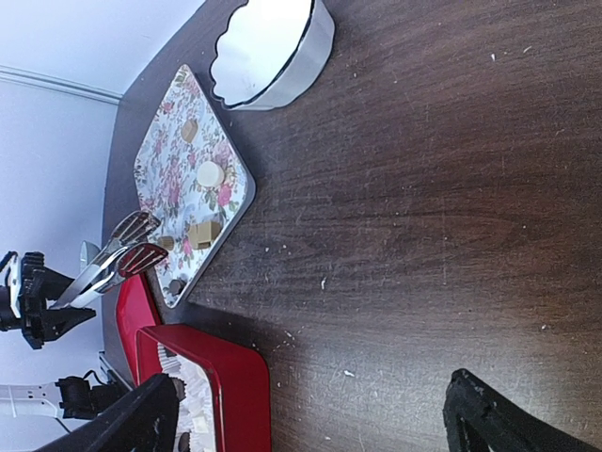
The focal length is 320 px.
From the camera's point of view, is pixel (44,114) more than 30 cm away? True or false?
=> true
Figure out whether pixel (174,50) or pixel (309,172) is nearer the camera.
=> The nearer one is pixel (309,172).
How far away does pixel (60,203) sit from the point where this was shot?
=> 64.9 cm.
